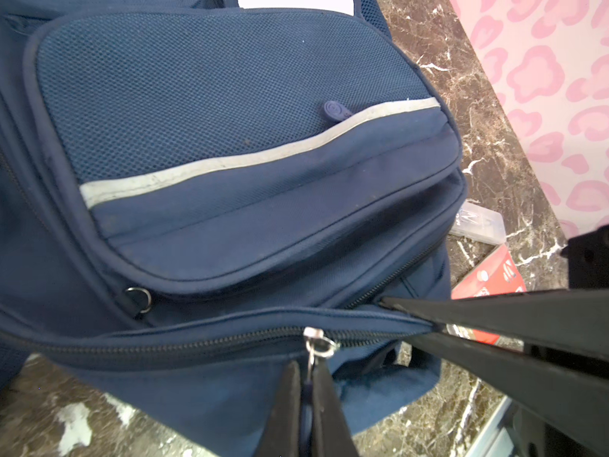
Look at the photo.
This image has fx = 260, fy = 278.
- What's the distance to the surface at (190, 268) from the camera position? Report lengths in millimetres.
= 100
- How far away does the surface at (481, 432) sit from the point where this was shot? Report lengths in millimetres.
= 274
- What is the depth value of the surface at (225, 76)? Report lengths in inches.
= 5.7
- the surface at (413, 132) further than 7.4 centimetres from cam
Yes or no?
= Yes.
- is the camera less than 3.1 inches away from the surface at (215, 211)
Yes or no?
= No.
